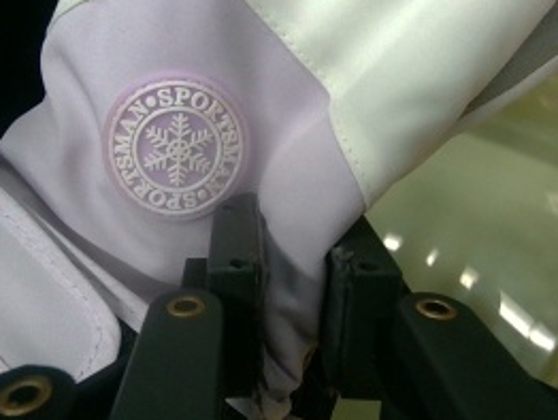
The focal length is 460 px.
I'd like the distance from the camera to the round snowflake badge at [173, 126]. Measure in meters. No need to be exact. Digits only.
0.09
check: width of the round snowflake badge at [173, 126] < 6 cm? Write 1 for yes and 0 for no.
1
